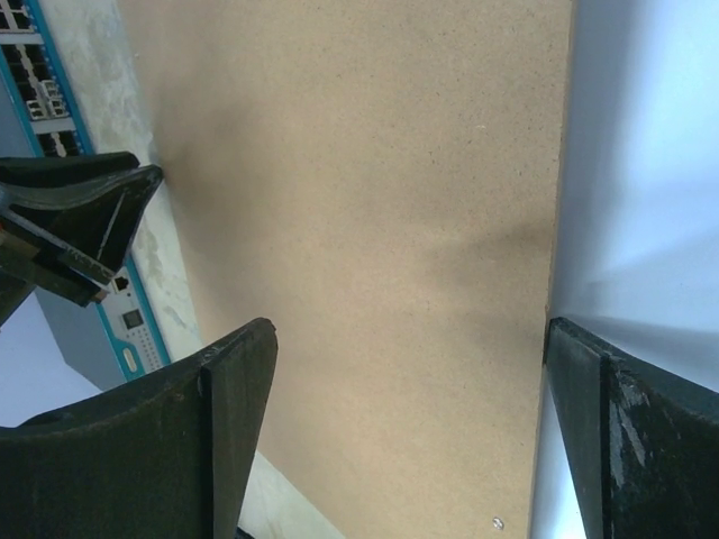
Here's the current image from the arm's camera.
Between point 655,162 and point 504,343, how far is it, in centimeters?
Roughly 7 centimeters.
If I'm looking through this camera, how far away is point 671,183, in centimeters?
Roughly 12 centimeters.
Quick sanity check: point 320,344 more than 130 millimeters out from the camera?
Yep.
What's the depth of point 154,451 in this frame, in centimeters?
Roughly 8 centimeters.
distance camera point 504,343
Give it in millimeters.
Roughly 164 millimeters.
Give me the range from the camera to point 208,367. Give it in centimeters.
Roughly 10 centimeters.
